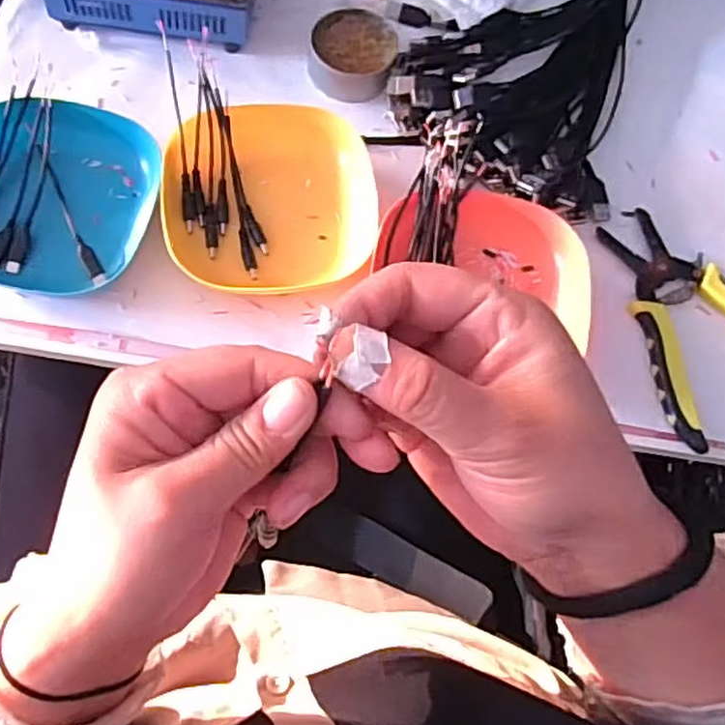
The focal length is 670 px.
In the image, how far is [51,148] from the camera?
436mm

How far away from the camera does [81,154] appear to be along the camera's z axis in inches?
17.55

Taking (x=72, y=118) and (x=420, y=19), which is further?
(x=420, y=19)

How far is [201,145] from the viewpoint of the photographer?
44.7 centimetres

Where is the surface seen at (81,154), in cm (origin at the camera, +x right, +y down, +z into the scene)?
(-19.7, -14.6, 44.6)

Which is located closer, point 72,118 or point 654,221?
point 72,118

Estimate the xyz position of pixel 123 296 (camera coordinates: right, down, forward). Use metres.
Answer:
(-0.158, -0.044, 0.423)

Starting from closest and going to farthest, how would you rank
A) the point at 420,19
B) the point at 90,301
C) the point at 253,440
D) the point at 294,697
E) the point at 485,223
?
the point at 253,440
the point at 294,697
the point at 90,301
the point at 485,223
the point at 420,19

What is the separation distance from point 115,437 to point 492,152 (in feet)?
1.176

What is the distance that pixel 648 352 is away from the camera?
470 mm

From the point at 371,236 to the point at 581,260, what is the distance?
13.5cm

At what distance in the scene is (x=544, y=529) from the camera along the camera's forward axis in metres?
0.221

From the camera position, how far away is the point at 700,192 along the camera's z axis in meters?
0.524

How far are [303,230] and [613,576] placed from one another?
0.303 metres

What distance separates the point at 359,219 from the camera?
45.5 centimetres

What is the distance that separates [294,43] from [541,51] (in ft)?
0.613

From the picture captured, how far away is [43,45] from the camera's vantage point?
48.0 cm

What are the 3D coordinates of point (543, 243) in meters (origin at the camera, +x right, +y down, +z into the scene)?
(0.119, -0.081, 0.474)

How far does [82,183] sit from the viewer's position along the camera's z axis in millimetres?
439

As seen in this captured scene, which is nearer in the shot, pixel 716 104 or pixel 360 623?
pixel 360 623

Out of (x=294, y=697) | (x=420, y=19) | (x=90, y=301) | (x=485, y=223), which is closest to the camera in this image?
(x=294, y=697)

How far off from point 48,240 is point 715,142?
49.3 centimetres

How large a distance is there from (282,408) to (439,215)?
10.71 inches
